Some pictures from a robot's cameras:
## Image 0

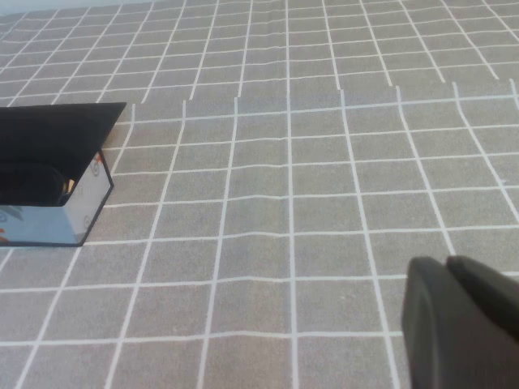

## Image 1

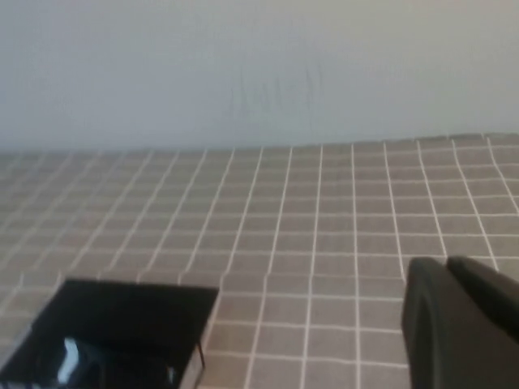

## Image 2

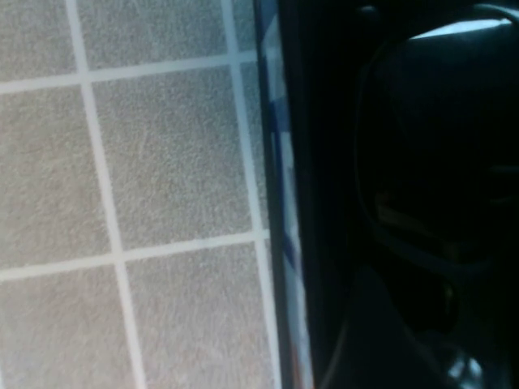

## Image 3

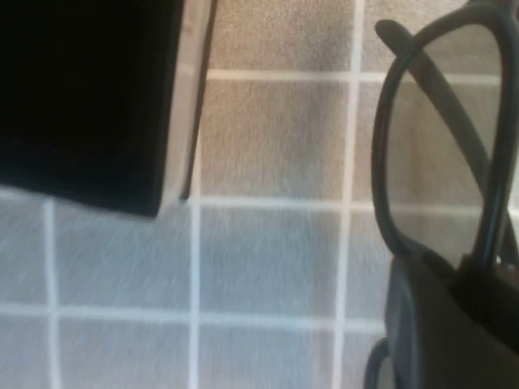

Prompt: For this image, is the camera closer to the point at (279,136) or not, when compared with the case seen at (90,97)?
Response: Nope

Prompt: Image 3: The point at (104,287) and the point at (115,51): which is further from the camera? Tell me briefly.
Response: The point at (104,287) is deeper.

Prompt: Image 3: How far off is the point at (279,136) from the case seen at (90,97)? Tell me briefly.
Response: I'd say 6.1cm.

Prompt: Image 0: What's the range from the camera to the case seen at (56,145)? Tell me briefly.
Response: 37.2cm from the camera.

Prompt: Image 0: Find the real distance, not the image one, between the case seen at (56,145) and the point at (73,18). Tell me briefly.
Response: Estimated: 44.4cm.

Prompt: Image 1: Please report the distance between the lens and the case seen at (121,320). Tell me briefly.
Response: I'd say 44.9cm.

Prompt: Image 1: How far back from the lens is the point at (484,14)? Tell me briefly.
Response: 60.9cm or so.

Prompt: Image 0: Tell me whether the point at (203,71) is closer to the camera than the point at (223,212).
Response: Nope

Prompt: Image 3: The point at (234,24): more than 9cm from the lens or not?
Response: Yep

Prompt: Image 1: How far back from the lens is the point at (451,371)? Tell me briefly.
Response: 7.0cm or so.

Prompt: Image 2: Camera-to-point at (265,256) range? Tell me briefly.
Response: About 14.5cm from the camera.

